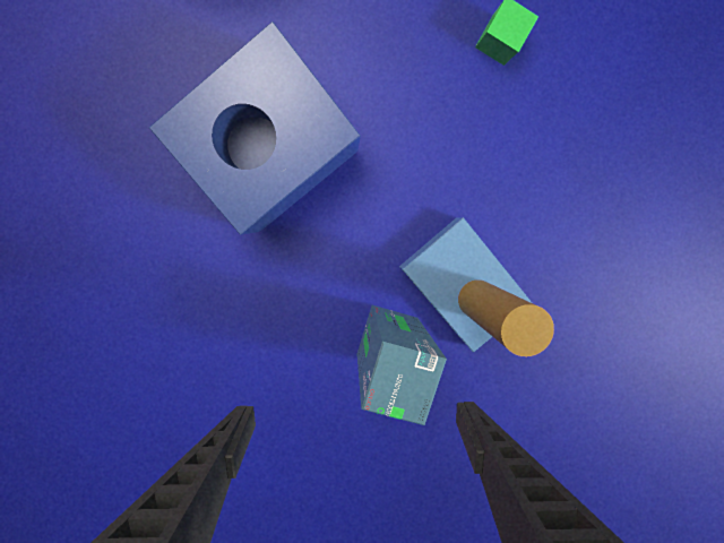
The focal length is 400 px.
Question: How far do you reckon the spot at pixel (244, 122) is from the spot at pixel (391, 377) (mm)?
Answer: 145

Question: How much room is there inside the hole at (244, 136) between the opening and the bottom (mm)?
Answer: 25

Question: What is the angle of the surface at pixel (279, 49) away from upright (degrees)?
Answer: 90

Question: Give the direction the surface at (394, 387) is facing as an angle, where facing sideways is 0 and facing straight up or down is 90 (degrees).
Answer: 90

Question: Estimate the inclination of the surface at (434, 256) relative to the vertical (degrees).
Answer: 90

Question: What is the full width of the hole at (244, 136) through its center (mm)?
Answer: 29

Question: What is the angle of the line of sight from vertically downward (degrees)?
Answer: 8

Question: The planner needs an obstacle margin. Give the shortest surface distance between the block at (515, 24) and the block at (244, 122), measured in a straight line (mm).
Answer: 86

